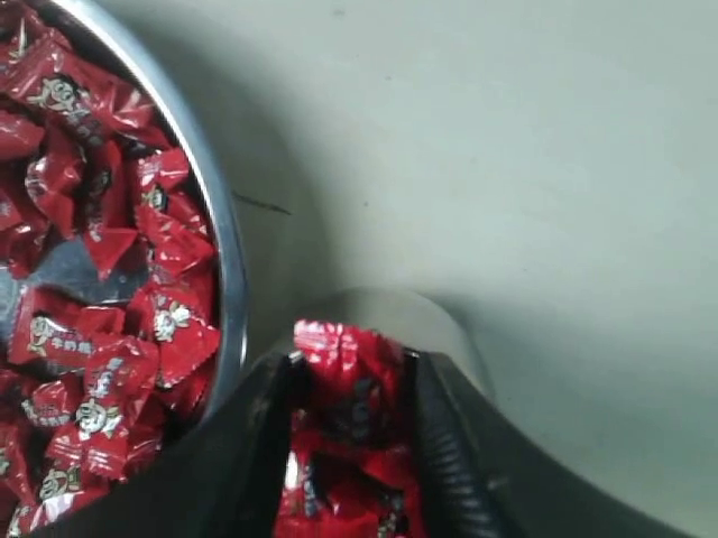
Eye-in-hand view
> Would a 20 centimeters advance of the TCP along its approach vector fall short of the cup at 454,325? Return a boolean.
False
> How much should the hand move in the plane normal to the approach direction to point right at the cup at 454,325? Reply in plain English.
To line the gripper up with the cup at 454,325 in its own frame, it should move 3.7 centimeters right and 2.6 centimeters down.
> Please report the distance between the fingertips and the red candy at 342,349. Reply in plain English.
From the end effector fingertips to the red candy at 342,349 it is 1.3 centimeters.
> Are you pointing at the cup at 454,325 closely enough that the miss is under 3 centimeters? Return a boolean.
False
